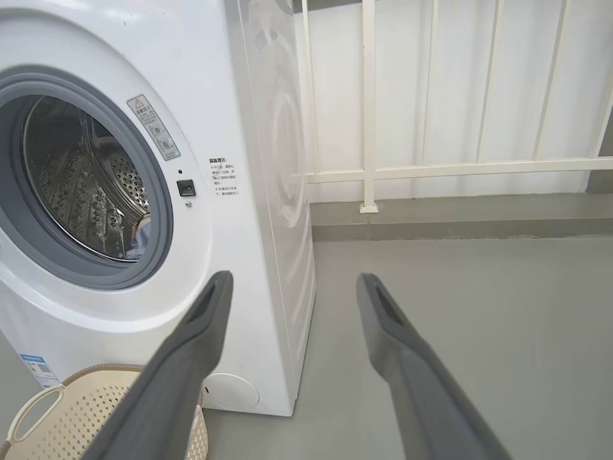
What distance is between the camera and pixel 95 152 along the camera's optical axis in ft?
2.189

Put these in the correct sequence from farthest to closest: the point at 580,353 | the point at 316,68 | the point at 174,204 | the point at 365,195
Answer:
the point at 365,195
the point at 316,68
the point at 580,353
the point at 174,204

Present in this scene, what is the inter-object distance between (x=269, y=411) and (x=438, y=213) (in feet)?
2.953

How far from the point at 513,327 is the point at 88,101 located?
0.889 metres

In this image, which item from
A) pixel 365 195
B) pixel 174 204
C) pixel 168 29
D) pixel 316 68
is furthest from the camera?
pixel 365 195

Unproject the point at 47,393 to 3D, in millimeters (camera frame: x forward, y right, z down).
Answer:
(488, -438, 279)

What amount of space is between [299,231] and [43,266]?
0.443 meters

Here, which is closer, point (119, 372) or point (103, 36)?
point (103, 36)

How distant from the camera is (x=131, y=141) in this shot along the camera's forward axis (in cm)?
36.6

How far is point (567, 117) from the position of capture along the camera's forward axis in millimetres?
1023

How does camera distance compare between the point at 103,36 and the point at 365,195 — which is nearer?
the point at 103,36

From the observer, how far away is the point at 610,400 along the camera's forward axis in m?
0.540

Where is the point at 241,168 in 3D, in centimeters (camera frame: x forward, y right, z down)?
(35.0, -7.3, -6.9)

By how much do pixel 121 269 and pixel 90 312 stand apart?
9.5cm

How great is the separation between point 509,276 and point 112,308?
3.185ft

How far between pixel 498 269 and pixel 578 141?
1.763 feet

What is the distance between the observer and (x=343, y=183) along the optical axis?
1200mm

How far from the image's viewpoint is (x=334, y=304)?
0.839 m

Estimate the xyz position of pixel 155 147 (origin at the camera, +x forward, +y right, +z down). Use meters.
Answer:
(0.366, -0.182, -0.099)

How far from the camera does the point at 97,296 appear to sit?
1.610ft

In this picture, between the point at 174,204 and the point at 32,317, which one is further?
the point at 32,317

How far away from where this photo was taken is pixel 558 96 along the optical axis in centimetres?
100.4

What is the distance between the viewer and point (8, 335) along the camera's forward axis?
1.791 ft
